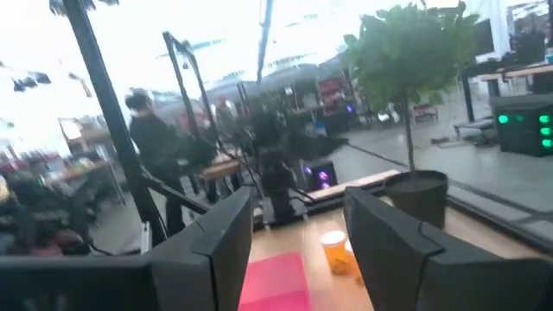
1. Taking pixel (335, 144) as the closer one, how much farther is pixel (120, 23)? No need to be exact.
~2.8 metres
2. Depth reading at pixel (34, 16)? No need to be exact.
~3.4 metres
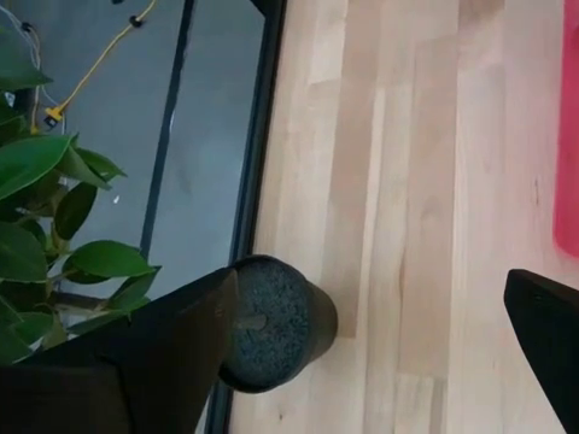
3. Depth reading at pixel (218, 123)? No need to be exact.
~1.9 metres
